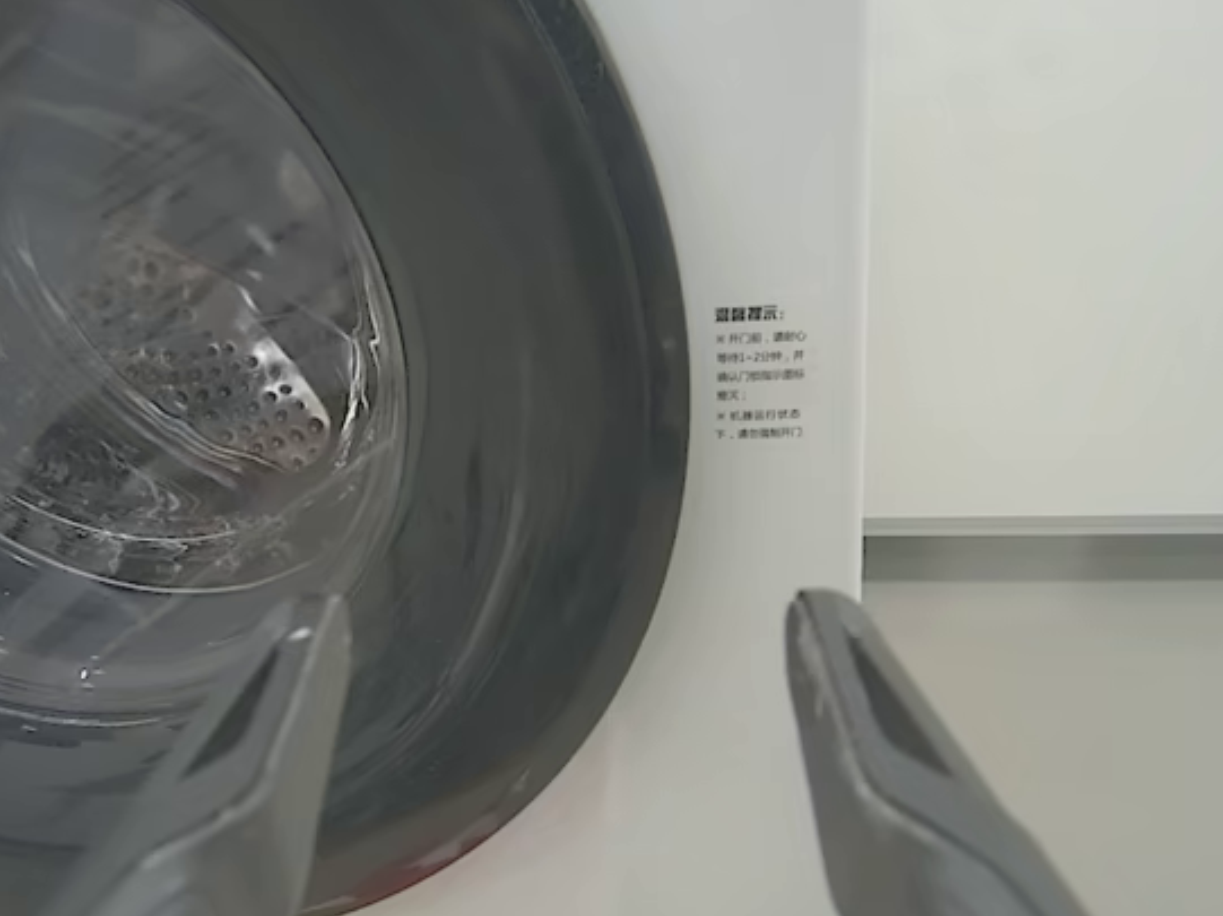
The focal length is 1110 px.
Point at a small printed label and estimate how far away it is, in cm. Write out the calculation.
Position in the image: (760, 405)
Opposite edges: (759, 304), (759, 442)
Apparent size = 442 − 304 = 138 px
Physical size ≈ 4.9 cm
Depth = focal length × physical size ÷ apparent size = 1110 × 4.9 ÷ 138 = 39.4 cm
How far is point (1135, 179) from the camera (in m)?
0.942
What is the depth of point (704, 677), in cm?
45.0
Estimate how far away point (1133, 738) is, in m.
0.949
